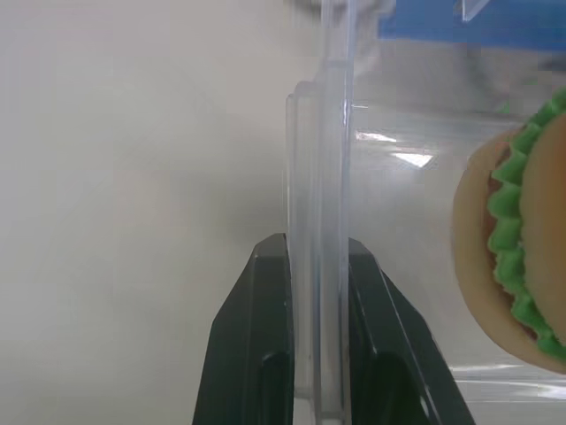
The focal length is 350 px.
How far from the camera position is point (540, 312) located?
0.088 m

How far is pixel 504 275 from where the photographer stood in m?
0.098

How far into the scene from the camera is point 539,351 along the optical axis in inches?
3.92

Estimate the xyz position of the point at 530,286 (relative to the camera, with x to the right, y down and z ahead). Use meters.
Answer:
(0.063, 0.018, 0.088)

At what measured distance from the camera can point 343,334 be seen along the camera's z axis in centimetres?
6.9

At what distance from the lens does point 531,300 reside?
0.090 meters

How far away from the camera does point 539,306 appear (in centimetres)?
8.7

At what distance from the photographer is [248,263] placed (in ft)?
0.255

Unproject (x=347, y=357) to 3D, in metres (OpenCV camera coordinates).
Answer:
(0.013, 0.028, 0.069)

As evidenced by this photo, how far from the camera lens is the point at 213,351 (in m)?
0.061

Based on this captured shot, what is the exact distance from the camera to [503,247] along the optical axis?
0.321ft
